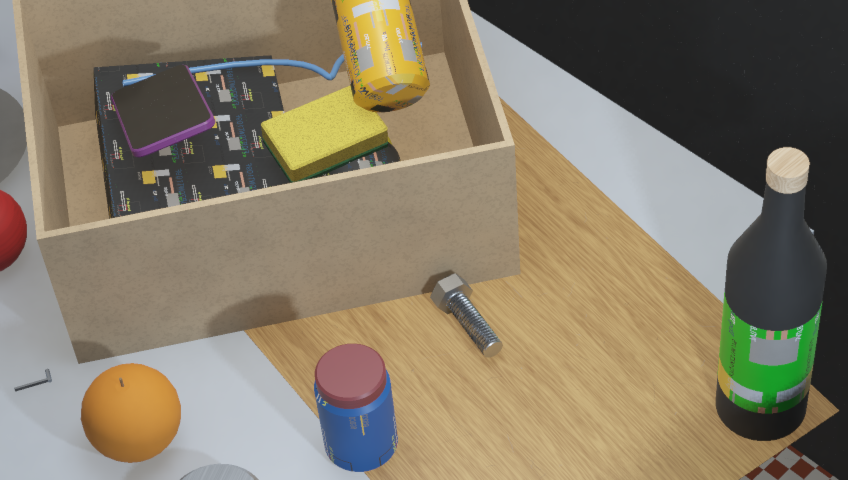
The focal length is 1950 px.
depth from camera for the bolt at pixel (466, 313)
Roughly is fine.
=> 1.7 metres
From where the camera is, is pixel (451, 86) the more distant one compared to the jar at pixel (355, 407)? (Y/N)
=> Y
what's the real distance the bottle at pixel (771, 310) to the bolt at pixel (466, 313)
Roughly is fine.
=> 0.3 metres
